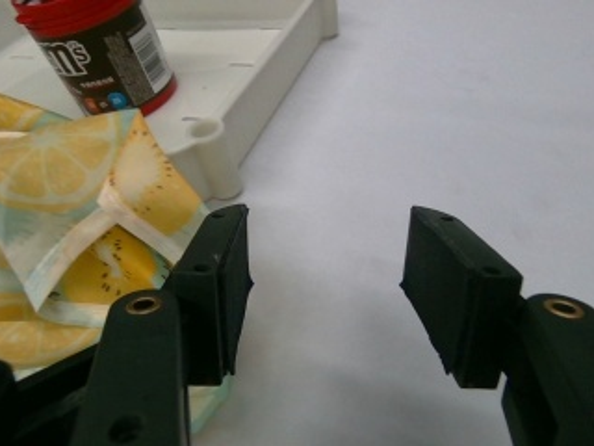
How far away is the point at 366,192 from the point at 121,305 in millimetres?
135

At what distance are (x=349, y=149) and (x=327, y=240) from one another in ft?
0.192

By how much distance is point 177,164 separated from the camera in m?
0.170

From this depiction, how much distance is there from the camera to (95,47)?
0.707 ft

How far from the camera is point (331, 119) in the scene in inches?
8.83

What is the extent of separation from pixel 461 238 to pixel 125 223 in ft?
0.325

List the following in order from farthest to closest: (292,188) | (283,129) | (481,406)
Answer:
(283,129), (292,188), (481,406)

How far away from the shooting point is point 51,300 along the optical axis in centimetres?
13.9

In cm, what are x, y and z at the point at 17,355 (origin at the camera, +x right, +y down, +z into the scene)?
(-9.3, 4.4, 13.3)

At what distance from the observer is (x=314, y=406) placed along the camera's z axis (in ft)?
0.422

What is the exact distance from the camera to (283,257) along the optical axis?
16.8 centimetres

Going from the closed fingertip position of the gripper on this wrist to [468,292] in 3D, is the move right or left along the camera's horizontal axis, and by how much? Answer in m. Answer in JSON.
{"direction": "right", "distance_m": 0.024}

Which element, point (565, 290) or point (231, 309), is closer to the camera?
point (231, 309)

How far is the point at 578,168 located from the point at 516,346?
0.465ft

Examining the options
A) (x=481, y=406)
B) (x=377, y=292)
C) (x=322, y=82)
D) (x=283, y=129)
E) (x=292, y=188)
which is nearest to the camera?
(x=481, y=406)

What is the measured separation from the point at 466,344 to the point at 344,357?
0.220ft

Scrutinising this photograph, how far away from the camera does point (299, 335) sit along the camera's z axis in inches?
5.71

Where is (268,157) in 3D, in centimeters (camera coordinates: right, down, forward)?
(-1.5, -3.5, 21.2)

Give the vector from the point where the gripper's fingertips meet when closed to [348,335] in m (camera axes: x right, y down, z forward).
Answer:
(0.010, 0.033, 0.030)

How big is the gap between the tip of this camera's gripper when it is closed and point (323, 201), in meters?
0.075

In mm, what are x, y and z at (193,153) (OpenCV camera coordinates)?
(-43, -29, 169)

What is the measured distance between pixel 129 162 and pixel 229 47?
0.207 metres

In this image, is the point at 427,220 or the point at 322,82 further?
the point at 322,82

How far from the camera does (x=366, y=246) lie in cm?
16.6

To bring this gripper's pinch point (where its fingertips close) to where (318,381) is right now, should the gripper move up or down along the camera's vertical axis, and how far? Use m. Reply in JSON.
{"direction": "down", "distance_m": 0.046}

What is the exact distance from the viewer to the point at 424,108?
0.717ft
